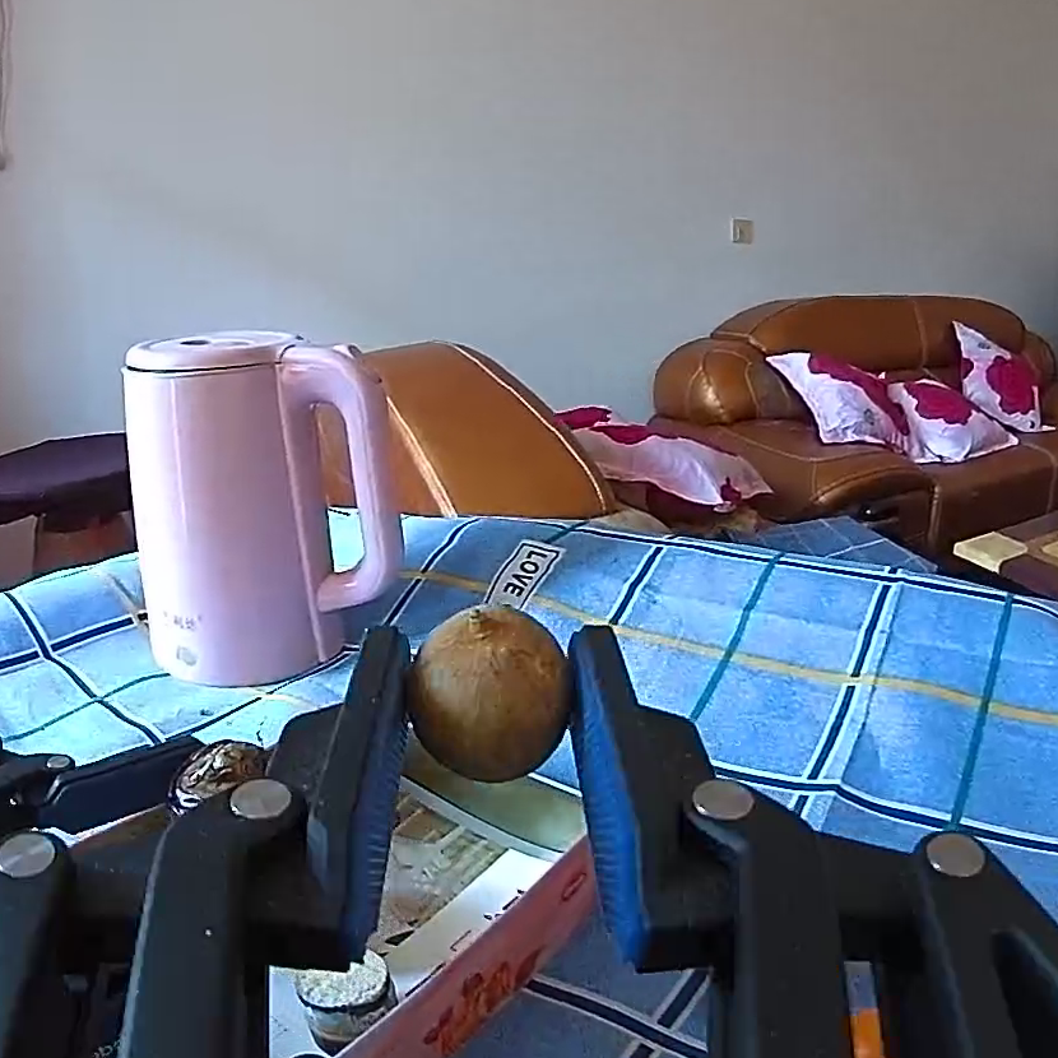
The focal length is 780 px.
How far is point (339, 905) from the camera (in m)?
0.064
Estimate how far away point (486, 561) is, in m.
0.552
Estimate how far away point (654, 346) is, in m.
2.683
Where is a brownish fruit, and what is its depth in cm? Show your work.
Pixel: (488, 681)
Edges: (446, 767), (534, 619)
Apparent size = √((534 - 446)² + (767 - 619)²) = 172 px
Actual size ≈ 2.5 cm
Distance from the camera = focal length · actual size / apparent size = 780 · 2.5 / 172 = 11.3 cm
